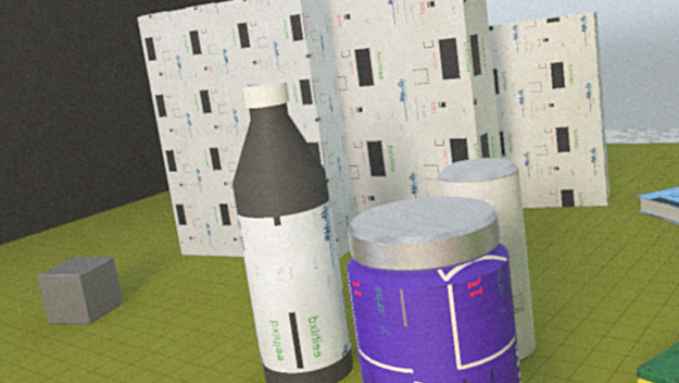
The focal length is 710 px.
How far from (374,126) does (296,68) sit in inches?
4.12

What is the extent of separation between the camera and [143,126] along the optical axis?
3.956 feet

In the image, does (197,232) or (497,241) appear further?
(197,232)

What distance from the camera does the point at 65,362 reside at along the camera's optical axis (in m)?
0.59

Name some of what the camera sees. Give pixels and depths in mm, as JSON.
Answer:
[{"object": "block", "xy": [80, 291], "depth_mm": 659}, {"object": "jar", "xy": [435, 320], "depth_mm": 286}, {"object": "box", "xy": [216, 116], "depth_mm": 774}]

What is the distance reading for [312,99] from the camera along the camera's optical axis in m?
0.71

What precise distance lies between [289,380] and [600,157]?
0.47m

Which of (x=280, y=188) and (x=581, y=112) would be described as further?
(x=581, y=112)

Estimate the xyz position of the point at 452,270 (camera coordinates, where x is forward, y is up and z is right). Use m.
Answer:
(0.286, -0.031, 0.045)

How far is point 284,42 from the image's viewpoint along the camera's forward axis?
71.1 centimetres

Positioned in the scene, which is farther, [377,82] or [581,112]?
[581,112]

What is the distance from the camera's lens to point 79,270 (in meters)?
0.67

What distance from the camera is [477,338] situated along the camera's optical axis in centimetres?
29.0

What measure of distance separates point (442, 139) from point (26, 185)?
662mm

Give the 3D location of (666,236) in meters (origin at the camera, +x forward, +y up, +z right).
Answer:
(0.682, -0.043, 0.312)

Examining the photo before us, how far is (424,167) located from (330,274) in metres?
0.28

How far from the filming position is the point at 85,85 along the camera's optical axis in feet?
3.67

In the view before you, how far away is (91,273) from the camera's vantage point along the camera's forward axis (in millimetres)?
670
